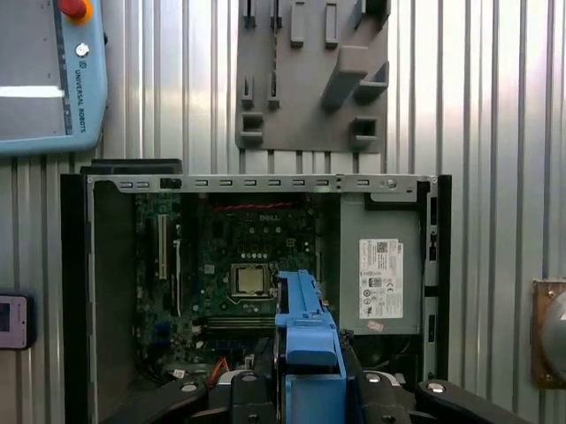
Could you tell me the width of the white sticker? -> ~43 mm
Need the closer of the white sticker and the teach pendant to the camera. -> the white sticker
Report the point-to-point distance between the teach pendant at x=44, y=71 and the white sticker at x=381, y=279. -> ~486 mm
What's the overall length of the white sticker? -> ~78 mm
